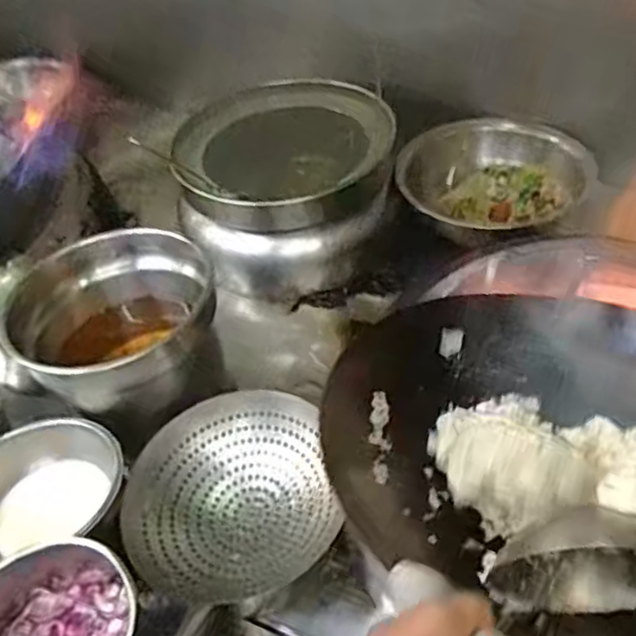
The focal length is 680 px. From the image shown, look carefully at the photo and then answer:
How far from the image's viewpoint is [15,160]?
41.17 inches

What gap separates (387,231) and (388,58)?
0.839 ft

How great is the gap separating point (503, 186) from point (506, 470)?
2.218 ft

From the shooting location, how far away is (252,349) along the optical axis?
1021mm

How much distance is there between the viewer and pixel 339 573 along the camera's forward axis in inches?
28.32

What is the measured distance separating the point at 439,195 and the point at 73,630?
0.80 metres

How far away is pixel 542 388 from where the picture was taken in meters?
0.71

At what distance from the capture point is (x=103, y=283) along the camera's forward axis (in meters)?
0.86

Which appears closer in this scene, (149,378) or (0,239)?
(149,378)

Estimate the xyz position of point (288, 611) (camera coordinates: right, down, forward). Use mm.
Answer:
(-29, 303, 705)

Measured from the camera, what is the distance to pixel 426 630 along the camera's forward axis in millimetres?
324

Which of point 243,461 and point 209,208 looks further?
point 209,208

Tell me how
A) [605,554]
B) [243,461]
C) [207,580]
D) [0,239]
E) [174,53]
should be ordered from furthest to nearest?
[174,53] → [0,239] → [243,461] → [207,580] → [605,554]

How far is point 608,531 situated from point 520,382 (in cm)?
29.0

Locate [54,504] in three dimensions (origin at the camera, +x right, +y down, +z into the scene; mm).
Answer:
(-288, 206, 775)

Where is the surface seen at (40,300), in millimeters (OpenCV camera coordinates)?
(-330, -21, 844)

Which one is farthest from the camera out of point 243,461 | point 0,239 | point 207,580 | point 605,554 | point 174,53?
point 174,53

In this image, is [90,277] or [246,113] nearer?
[90,277]

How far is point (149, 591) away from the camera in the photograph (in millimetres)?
729

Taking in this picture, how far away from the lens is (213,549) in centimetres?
74.8

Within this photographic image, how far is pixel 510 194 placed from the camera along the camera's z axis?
3.632 ft

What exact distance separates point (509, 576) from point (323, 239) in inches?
24.03

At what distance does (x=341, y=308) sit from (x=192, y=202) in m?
0.28
